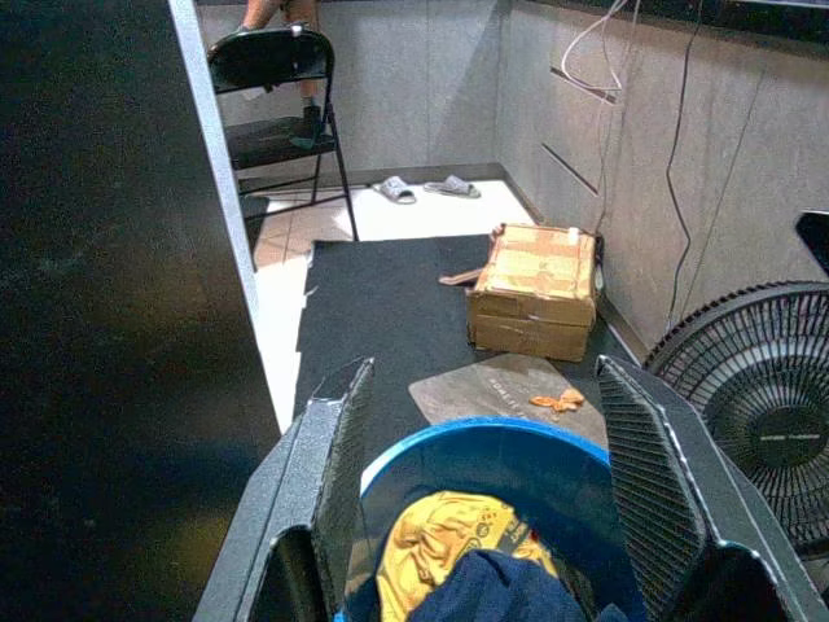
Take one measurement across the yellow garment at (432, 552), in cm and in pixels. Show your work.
Actual span ≈ 16.1 cm
Endpoints: (378, 568), (526, 525)
Span in pixels = √((526 - 378)² + (568 - 525)²) = 154 px
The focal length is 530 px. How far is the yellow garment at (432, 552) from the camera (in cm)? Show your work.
Depth = focal length · actual span / span in pixels = 530 · 16.1 / 154 = 55.4 cm
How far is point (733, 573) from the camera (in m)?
0.067
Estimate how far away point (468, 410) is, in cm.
118.4
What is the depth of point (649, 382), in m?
0.096
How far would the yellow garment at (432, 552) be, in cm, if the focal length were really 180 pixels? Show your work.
Depth = focal length · actual span / span in pixels = 180 · 16.1 / 154 = 18.8 cm
